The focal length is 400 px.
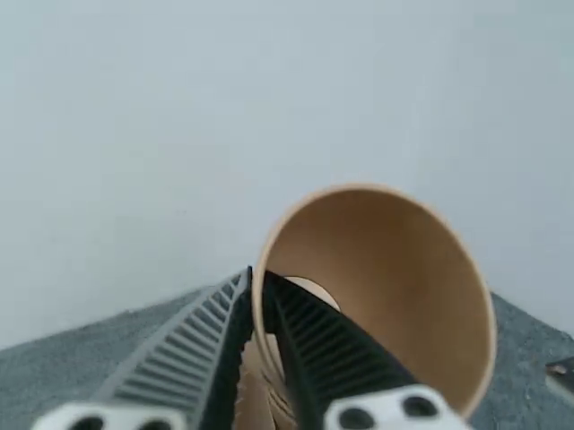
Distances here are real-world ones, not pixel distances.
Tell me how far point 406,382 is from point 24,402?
0.40 metres

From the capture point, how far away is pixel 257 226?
1.807ft

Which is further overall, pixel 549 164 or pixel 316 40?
pixel 549 164

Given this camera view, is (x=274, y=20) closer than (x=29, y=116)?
No

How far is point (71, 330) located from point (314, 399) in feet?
1.44

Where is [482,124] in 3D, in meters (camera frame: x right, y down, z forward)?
(0.285, -0.134, 0.590)

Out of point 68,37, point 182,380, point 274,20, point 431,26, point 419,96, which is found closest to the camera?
point 182,380

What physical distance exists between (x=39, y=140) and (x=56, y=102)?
1.40 inches

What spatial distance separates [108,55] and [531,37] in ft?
1.66

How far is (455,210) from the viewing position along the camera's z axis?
0.65 m

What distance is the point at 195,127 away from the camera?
431 mm

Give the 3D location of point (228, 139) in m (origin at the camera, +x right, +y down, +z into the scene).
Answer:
(-0.066, -0.088, 0.463)

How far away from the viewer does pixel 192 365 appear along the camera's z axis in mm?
88

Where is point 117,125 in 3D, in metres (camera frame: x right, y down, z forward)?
(-0.157, -0.085, 0.380)

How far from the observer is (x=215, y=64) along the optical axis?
0.42 meters

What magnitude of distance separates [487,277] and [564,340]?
0.419 ft

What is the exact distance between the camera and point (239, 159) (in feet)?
1.59

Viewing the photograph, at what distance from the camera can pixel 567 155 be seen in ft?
1.69

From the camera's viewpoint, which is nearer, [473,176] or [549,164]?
[549,164]

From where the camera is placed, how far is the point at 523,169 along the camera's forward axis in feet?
1.83

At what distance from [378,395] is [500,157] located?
0.59m

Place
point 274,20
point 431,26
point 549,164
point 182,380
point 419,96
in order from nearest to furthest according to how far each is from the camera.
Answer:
point 182,380, point 274,20, point 549,164, point 431,26, point 419,96

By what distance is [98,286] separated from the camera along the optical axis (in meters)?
0.44
